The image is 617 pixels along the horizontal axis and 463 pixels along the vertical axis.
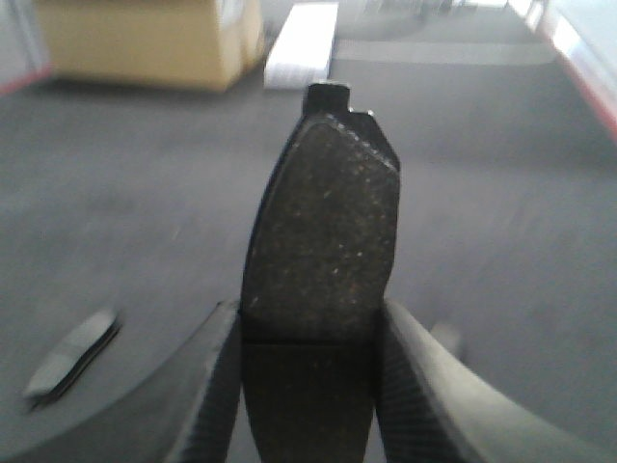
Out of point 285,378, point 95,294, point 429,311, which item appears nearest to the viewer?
point 285,378

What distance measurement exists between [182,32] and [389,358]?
105.9cm

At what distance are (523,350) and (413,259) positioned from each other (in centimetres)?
15.6

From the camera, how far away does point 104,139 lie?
0.875m

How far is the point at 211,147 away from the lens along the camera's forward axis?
83.3 centimetres

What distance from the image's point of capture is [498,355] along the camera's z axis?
1.458 feet

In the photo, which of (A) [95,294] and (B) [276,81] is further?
(B) [276,81]

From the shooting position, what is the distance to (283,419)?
0.393 feet

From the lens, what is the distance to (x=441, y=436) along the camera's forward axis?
0.237ft

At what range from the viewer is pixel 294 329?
0.115 metres

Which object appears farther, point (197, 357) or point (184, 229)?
point (184, 229)

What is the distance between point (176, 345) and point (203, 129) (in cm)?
52.1

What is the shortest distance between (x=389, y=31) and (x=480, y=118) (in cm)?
75.5

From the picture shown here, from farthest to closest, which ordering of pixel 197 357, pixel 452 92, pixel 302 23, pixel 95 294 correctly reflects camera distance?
pixel 302 23
pixel 452 92
pixel 95 294
pixel 197 357

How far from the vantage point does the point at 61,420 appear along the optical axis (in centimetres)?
40.8

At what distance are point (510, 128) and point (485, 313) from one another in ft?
1.579

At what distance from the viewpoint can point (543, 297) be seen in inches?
19.89

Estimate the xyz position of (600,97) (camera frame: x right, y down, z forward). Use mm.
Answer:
(586, -235, 962)

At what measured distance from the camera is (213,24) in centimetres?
100.5

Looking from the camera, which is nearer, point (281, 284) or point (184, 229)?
point (281, 284)

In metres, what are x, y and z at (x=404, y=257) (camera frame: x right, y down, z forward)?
(0.115, 0.049, 0.566)

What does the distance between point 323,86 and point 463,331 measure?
417 mm

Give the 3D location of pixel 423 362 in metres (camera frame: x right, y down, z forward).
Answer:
(0.022, 0.028, 0.091)
